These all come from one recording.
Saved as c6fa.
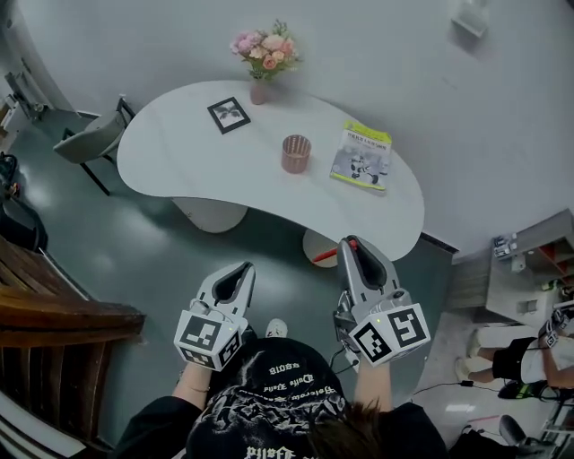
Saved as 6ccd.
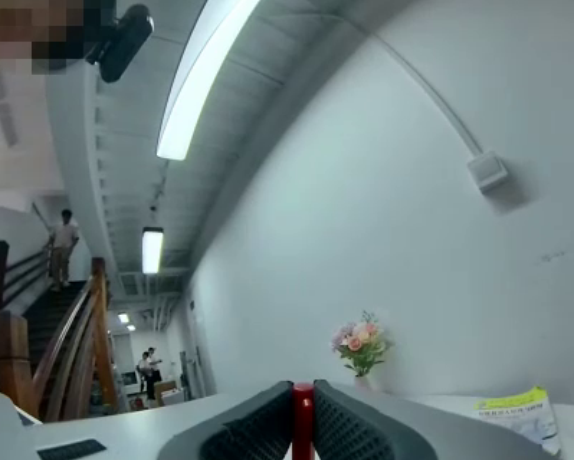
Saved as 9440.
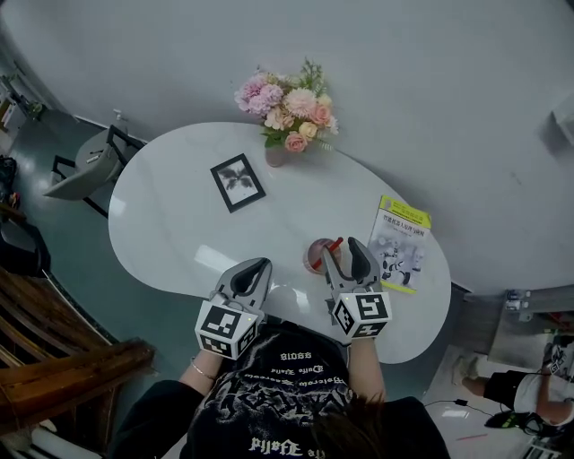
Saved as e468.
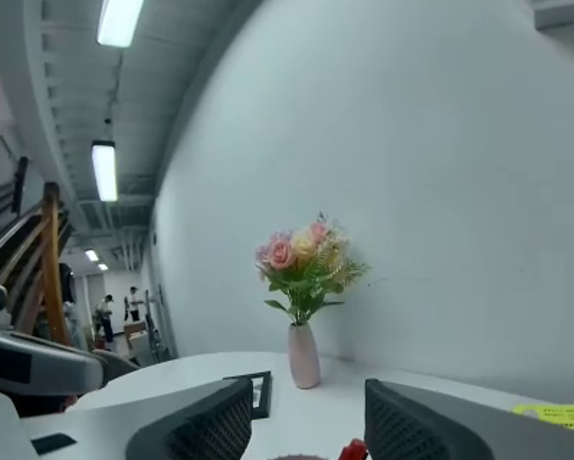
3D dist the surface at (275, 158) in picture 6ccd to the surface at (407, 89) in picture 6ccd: 0.892 m
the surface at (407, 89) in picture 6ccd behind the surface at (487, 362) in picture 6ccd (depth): 0.312 m
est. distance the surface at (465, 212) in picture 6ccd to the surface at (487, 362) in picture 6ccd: 0.456 m
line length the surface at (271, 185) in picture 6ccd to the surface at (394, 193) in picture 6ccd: 0.874 m
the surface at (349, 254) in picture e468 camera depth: 0.463 m
